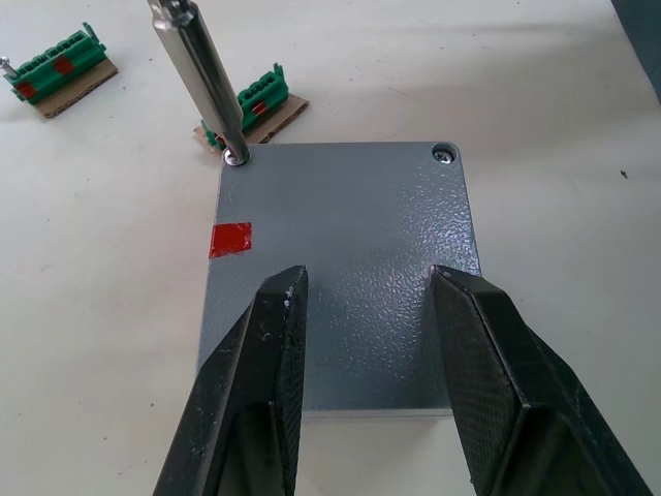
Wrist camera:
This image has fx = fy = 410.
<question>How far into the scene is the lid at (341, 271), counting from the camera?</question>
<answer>9.8 cm</answer>
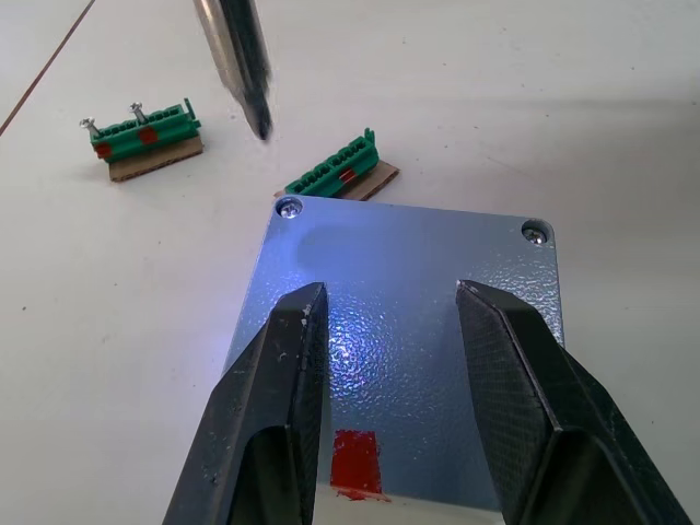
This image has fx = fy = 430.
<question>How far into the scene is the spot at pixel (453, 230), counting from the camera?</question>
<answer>11.6 cm</answer>
